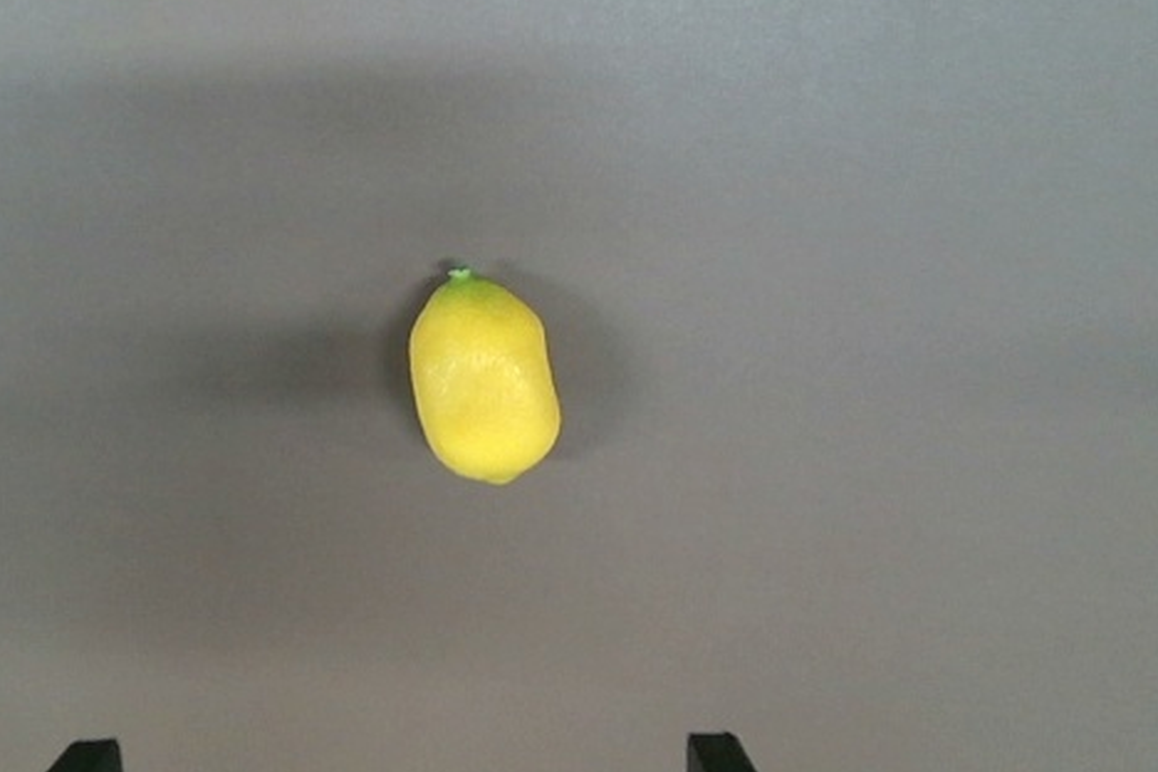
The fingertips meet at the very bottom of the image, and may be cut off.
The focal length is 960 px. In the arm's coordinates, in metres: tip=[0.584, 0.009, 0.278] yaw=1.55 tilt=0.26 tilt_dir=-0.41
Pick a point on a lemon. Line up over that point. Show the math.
Lemon: at (478, 345)
Where the gripper would land: (496, 345)
Gap right in the picture ≈ -0.007 m
Gap up in the picture ≈ 0.000 m
Picture right, in the arm's axes = (cos(yaw), sin(yaw)) = (cos(1.55), sin(1.55)) = (0.021, 1.000)
Picture up, in the arm's axes = (-sin(yaw), cos(yaw)) = (-1.000, 0.021)
Move = gap right × picture right + gap up × picture up = -0.007 × (0.021, 1.000) + 0.000 × (-1.000, 0.021) = (0.000, -0.007) m
New position = tip + move = (0.584, 0.009) + (0.000, -0.007) = (0.584, 0.002) m
Distance to move = √(0.000² + (-0.007)²) = 0.007 m
Lined up to begin with (within 0.02 m)? 0.007 < 0.02, so yes
